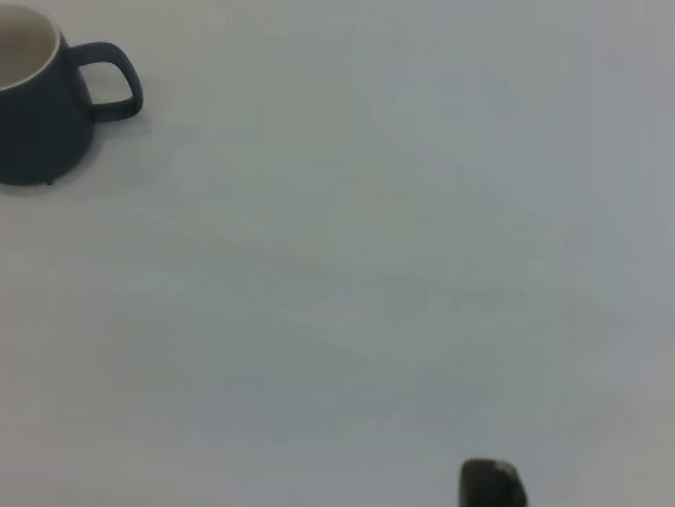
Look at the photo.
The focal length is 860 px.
What depth does the camera see pixel [376, 353] at? Use a full sentence. Relative to the camera, pixel [376, 353] sits at a depth of 509 millimetres.
Given pixel [536, 37] and pixel [328, 305], return the one closer to the camera. Use a full sentence. Of pixel [328, 305] and pixel [536, 37], the one nearer the lens is pixel [328, 305].
Next: pixel [385, 158] or pixel [456, 476], which is closer to the camera? Use a full sentence. Of pixel [456, 476] and pixel [385, 158], the one nearer the lens is pixel [456, 476].
So how far is pixel [376, 353] from pixel [328, 305]? Use a full sentence. The real-world distance between pixel [376, 353] and pixel [328, 305] is approximately 44 millimetres.
How far into the scene is pixel [581, 345], counting from the camera? Tell me briefly. The depth of pixel [581, 345] is 516 millimetres.
how far away is pixel [581, 345] from pixel [385, 158]
Use a full sentence. A string stretched from pixel [385, 158] to pixel [581, 345] would measure 181 millimetres.
I want to know how far pixel [170, 379] is from the camera. Use a full sentence. The distance between the camera and pixel [170, 379] comes out to 497 millimetres.
